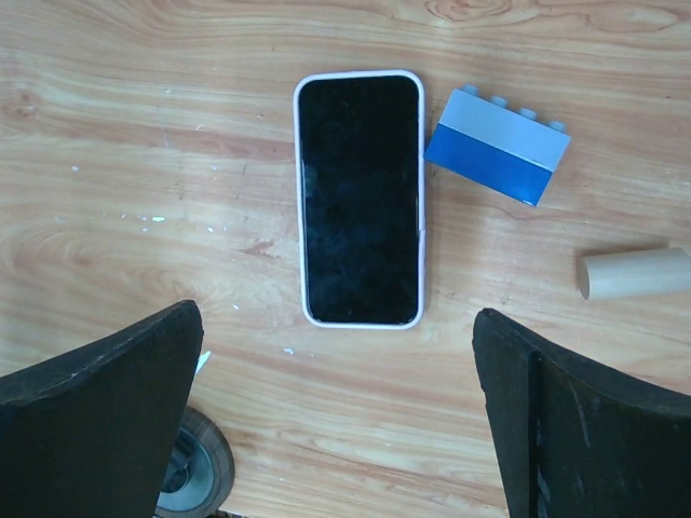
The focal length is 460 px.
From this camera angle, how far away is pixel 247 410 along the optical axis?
0.327 m

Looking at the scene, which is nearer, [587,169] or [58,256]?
[587,169]

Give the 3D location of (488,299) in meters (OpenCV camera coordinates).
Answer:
(0.087, 0.025, 0.280)

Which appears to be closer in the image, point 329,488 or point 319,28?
point 319,28

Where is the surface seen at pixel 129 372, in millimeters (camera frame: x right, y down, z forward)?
(-48, 25, 103)

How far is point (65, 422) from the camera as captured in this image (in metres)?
0.081

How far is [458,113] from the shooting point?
235mm

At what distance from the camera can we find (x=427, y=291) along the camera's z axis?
287 millimetres

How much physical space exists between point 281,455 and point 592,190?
0.266 m

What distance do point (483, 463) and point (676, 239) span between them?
0.587ft

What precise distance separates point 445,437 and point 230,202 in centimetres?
20.8

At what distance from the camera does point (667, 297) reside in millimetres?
259

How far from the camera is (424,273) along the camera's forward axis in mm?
280

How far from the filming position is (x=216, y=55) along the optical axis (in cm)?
28.7

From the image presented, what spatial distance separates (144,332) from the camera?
0.371 ft

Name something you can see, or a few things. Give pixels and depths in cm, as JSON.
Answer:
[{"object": "blue brick", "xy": [497, 146], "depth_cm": 23.4}, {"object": "wooden peg", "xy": [635, 273], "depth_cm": 23.9}]

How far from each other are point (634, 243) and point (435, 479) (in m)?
0.194

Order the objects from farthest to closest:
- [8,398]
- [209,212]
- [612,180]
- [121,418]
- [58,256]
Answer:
[58,256] → [209,212] → [612,180] → [121,418] → [8,398]
